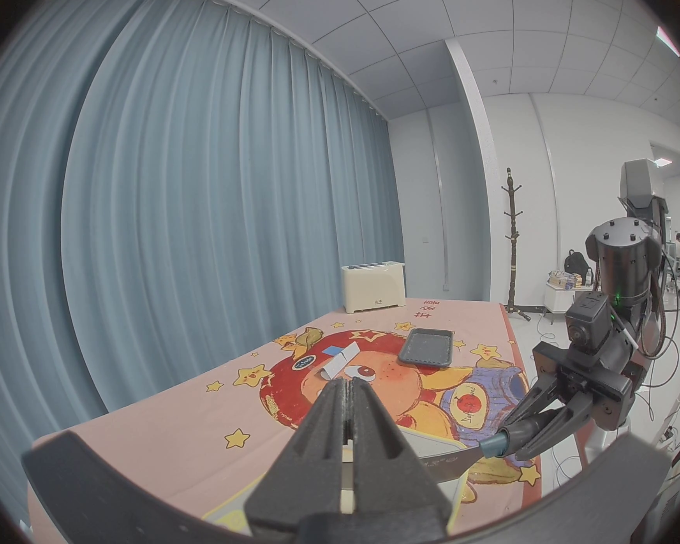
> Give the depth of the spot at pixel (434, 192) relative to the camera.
~96.8 inches.
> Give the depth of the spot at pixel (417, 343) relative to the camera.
~17.3 inches.
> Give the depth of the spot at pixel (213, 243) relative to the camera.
~32.8 inches.
